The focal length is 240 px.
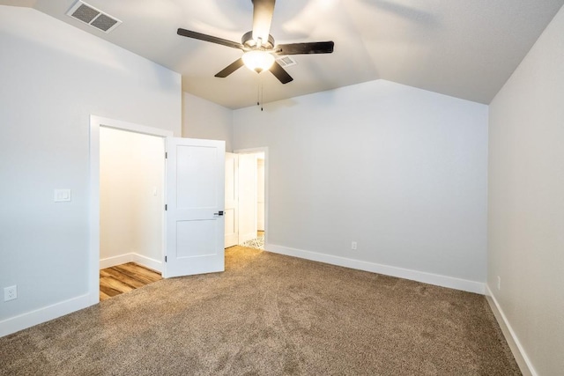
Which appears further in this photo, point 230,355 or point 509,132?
point 509,132

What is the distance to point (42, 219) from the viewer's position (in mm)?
2350

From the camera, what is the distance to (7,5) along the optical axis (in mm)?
2150

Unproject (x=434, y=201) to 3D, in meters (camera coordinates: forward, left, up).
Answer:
(3.35, -2.12, -0.18)

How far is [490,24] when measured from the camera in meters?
1.74

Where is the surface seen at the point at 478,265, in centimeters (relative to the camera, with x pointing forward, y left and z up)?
(310, -254, -100)

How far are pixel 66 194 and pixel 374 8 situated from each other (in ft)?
11.3

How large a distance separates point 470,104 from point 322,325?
3275mm

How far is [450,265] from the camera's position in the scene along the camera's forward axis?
3.25 meters

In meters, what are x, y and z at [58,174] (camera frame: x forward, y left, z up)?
(2.45, 2.28, 0.13)

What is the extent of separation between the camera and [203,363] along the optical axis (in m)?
1.84

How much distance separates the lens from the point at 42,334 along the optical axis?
2176 millimetres

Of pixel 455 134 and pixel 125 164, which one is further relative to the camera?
pixel 125 164

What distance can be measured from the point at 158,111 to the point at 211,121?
5.24 ft

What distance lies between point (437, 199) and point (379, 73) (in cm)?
197

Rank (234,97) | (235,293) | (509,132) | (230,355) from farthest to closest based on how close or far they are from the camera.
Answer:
1. (234,97)
2. (235,293)
3. (509,132)
4. (230,355)

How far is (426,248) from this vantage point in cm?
341

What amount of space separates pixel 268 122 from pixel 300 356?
402 centimetres

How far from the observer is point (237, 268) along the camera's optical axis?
3.92 metres

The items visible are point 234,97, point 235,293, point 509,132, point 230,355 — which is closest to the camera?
point 230,355

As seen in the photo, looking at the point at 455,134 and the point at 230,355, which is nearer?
the point at 230,355

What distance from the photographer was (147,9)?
2.26m

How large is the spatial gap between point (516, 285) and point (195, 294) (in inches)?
128
